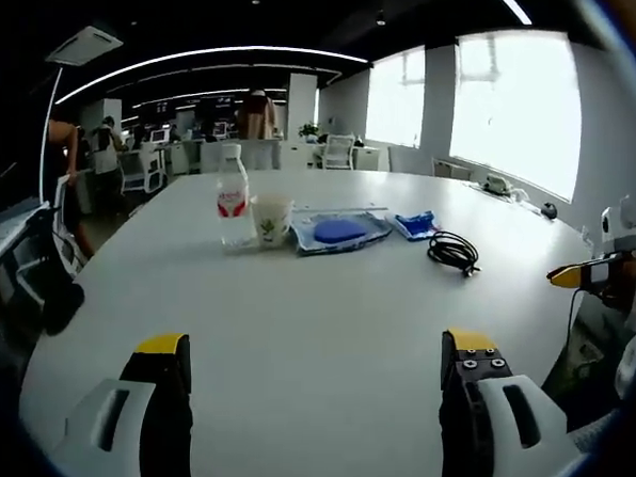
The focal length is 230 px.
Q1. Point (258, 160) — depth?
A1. 112.4 centimeters.

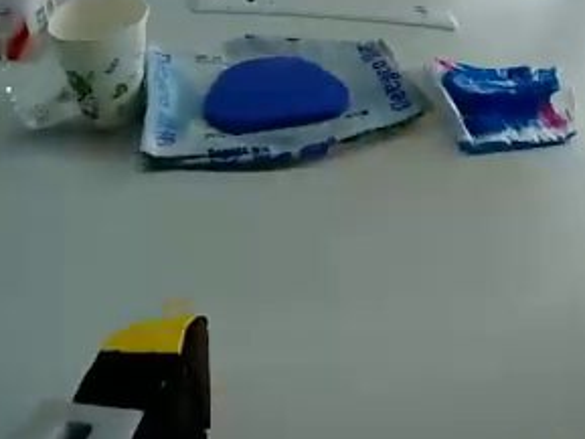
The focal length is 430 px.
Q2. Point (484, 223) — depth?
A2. 27.0 centimeters.

